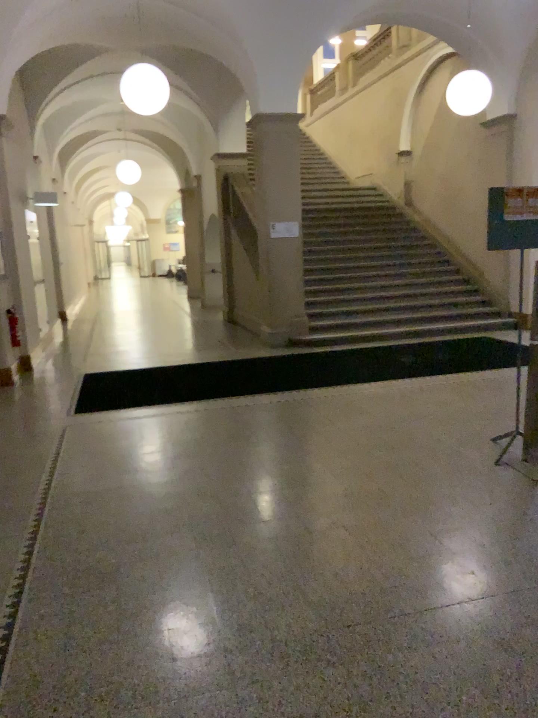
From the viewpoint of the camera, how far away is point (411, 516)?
10.8ft

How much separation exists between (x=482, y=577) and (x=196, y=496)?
1.73 meters

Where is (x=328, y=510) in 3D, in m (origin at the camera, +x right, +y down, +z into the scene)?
(0.34, 0.91, 3.41)

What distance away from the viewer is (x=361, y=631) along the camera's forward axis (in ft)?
7.73

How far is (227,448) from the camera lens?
450 centimetres

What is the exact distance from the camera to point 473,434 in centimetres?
450

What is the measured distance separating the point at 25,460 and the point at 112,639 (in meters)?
2.40

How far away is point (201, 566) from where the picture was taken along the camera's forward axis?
2875 millimetres

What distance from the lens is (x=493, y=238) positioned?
3.88 metres

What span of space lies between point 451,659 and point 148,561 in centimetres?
147

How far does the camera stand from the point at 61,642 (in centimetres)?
236

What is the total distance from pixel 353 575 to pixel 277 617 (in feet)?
1.50

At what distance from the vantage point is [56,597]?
8.79 ft

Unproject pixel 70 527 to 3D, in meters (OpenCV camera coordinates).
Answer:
(-1.11, 0.99, 3.35)

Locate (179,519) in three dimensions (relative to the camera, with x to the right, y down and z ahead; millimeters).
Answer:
(-502, 950, 3389)

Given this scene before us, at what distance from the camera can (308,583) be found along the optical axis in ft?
8.84

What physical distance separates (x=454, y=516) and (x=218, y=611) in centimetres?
144
